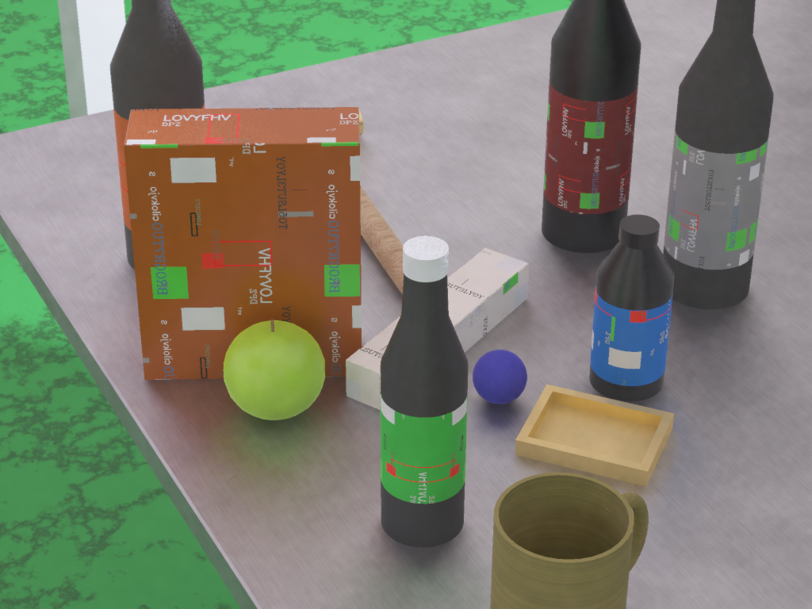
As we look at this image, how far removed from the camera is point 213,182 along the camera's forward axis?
1394mm

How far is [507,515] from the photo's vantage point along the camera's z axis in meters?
1.220

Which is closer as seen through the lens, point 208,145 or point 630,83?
point 208,145

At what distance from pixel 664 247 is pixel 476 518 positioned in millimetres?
358

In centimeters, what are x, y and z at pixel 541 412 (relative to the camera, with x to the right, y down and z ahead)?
(10.4, 8.3, 143.7)

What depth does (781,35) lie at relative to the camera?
2.030 metres

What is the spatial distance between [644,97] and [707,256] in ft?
1.290

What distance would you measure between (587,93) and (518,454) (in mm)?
337

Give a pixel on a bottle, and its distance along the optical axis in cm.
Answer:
(632, 314), 142.7 cm

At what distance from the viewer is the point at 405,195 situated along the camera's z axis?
1739 mm

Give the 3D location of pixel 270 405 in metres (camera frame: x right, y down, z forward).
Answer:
(-0.102, 0.076, 1.413)

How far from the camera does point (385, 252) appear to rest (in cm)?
161.4

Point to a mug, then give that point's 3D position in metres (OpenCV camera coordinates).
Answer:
[568, 533], at (0.108, 0.153, 1.252)

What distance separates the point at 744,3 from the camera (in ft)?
4.765

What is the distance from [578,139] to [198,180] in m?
0.367

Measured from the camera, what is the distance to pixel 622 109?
1585 mm

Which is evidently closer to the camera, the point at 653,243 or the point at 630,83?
the point at 653,243

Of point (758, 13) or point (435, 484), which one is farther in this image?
point (758, 13)

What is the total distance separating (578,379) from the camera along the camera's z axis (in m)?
1.497
